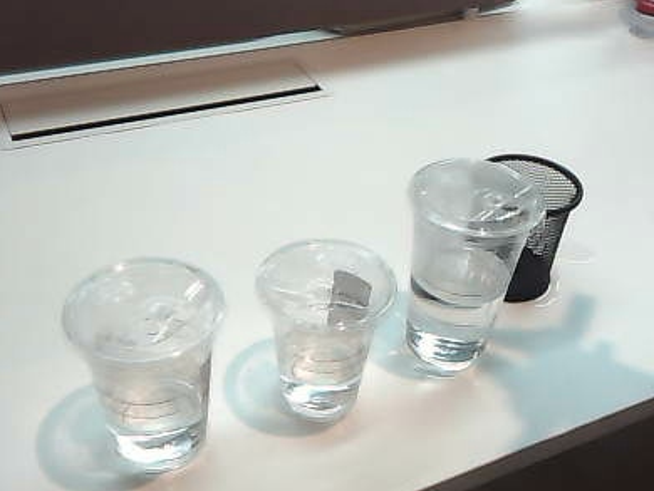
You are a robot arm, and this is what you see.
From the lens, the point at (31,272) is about 67.0 centimeters away.
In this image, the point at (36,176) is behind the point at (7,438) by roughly 26.3 centimeters.
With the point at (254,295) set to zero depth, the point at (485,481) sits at -11.9 centimeters.
